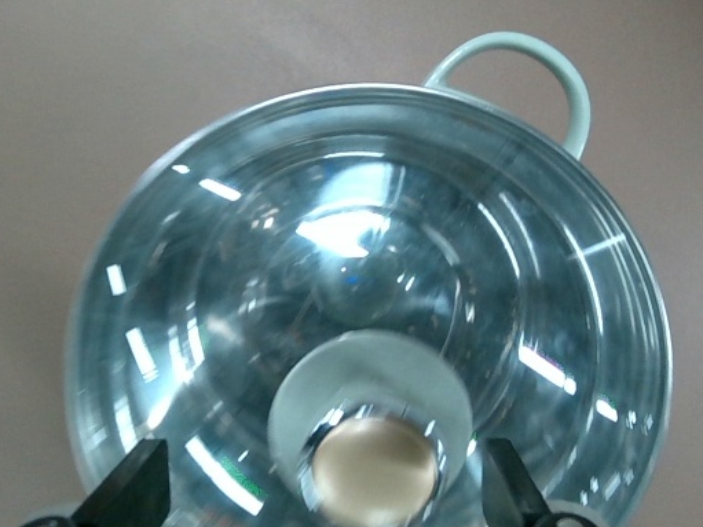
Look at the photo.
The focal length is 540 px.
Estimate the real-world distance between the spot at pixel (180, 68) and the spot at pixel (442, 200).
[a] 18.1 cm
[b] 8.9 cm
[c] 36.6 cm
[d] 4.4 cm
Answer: [a]
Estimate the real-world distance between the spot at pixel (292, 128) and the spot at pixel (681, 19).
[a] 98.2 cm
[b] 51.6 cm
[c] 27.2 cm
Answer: [c]
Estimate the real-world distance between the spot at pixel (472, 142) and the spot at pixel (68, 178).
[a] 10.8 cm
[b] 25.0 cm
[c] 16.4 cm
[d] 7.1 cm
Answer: [b]
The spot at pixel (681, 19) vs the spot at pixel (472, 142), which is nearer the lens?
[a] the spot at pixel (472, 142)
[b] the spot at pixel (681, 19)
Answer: [a]
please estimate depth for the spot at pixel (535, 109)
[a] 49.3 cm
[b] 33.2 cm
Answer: [b]
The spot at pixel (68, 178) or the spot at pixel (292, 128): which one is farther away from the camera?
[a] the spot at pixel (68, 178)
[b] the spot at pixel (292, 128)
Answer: [a]
